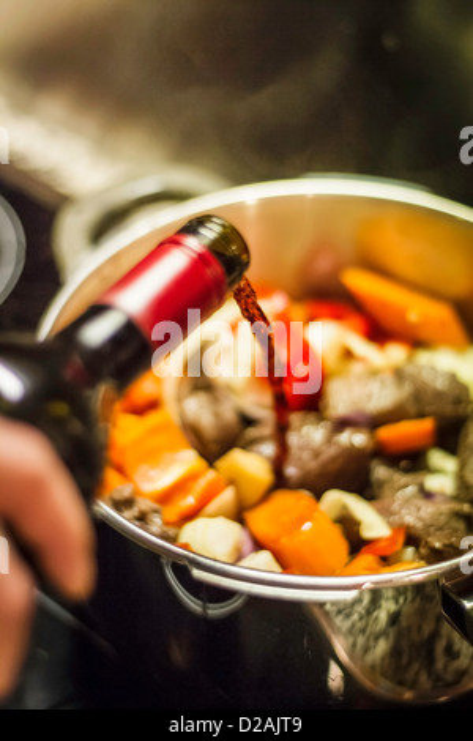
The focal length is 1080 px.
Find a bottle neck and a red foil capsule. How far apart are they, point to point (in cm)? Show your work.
Bottle neck: at (156, 303), depth: about 35.8 cm
Red foil capsule: at (171, 286), depth: about 35.9 cm
Offset across the image: about 0.7 cm
Depth offset = 35.9 - 35.8 = 0.1 cm
Straight-line distance = sqrt(offset across the image^2 + depth offset^2) = sqrt(0.7^2 + 0.1^2) = 0.7 cm
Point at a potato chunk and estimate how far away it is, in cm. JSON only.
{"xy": [246, 475], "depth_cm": 46.5}
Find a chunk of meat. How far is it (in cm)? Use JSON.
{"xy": [317, 453], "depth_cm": 47.3}
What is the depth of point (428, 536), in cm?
44.4
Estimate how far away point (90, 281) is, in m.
0.47
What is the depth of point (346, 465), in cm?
47.4
